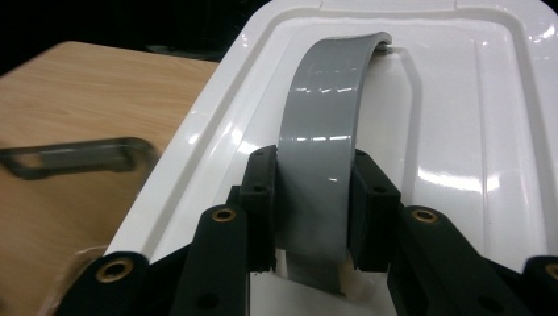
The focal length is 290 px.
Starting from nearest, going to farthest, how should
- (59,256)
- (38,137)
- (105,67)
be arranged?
(59,256)
(38,137)
(105,67)

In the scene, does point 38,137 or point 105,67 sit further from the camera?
point 105,67

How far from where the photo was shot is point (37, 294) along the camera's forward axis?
26.7 centimetres

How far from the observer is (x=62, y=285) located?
0.271 m

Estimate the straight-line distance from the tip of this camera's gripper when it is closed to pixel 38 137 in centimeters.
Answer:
47.9

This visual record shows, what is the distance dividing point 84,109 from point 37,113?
0.081 meters

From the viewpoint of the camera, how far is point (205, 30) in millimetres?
1449

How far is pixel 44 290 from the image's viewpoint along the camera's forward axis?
0.882 feet

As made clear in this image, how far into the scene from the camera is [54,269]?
282 millimetres

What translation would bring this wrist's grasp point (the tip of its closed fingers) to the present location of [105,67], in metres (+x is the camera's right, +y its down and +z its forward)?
(-0.339, -0.179, 0.431)

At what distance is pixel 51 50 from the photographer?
0.615 metres

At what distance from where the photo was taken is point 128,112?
0.442 metres

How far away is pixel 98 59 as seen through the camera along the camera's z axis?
22.37 inches

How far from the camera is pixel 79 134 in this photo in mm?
417

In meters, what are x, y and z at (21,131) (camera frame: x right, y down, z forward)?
(-0.393, -0.041, 0.434)

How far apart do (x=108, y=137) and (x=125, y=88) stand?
0.121 meters

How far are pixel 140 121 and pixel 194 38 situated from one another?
1207 mm

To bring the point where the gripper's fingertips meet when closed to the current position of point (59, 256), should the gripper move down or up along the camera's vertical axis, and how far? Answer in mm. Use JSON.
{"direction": "down", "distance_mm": 94}

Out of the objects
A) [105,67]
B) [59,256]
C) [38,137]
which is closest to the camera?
[59,256]

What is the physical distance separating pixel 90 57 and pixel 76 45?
0.277 ft

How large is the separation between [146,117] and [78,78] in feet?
0.708

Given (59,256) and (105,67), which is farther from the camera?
(105,67)

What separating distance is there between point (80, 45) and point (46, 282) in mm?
548

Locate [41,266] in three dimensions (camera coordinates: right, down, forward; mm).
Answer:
(-237, 109, 284)

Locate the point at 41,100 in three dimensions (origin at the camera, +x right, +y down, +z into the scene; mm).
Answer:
(-406, -98, 486)
